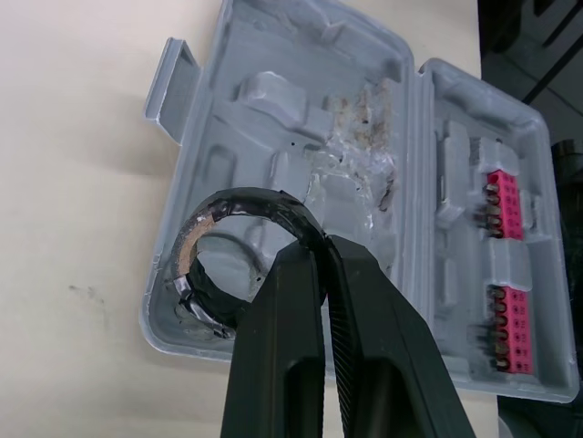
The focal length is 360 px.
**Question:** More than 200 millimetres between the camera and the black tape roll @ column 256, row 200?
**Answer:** No.

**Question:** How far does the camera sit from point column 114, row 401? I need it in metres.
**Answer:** 0.148 metres.

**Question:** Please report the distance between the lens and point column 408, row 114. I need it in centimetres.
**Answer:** 22.2 centimetres.

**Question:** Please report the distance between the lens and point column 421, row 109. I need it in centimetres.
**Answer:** 22.6 centimetres.

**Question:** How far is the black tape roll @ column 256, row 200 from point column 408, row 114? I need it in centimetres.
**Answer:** 16.9 centimetres.

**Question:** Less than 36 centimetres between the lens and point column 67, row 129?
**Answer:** Yes.

